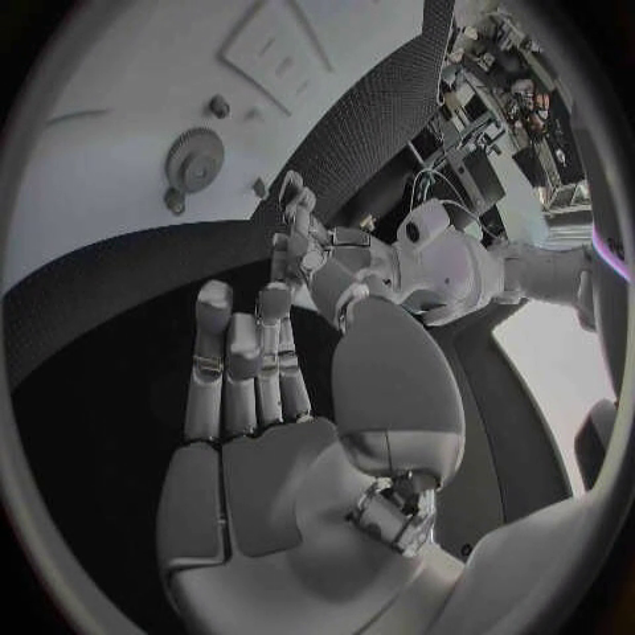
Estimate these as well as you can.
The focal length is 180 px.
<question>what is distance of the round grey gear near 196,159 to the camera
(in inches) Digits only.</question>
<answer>4.6</answer>
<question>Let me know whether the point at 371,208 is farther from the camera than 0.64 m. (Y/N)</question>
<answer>Y</answer>
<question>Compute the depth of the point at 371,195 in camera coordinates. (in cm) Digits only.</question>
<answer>108.0</answer>
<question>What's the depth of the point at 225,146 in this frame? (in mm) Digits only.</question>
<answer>144</answer>
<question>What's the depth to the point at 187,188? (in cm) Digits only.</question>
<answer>13.1</answer>
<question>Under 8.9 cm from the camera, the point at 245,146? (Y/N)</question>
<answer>N</answer>
